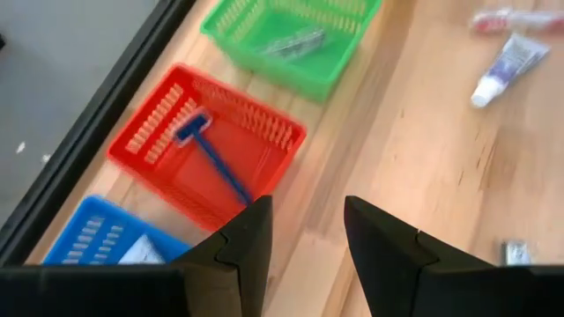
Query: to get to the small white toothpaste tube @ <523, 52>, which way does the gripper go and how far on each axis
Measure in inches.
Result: Right 8.9 inches, then up 2.4 inches, then forward 8.0 inches.
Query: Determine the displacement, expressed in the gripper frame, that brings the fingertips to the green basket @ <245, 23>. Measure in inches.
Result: Left 2.2 inches, then up 3.7 inches, then forward 10.5 inches.
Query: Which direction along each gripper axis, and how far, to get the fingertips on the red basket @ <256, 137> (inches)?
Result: Left 1.6 inches, then down 0.9 inches, then forward 7.4 inches.
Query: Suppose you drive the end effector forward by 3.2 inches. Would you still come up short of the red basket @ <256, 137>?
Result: Yep.
